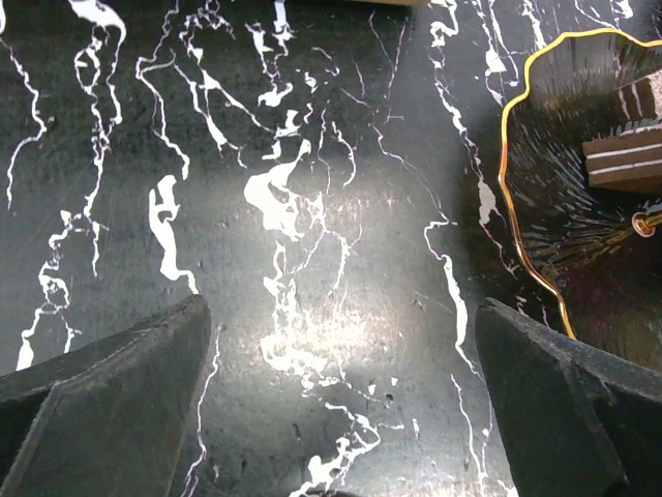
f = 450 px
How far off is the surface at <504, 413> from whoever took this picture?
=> About 12.2 cm
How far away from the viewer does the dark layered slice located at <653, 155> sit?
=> About 26.1 cm
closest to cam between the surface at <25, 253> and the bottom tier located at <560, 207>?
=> The surface at <25, 253>
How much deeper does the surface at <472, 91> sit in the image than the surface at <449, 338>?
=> About 6.0 cm
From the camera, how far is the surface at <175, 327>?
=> About 12.2 cm
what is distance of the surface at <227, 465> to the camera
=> About 18.8 cm
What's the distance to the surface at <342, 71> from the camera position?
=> About 27.0 cm
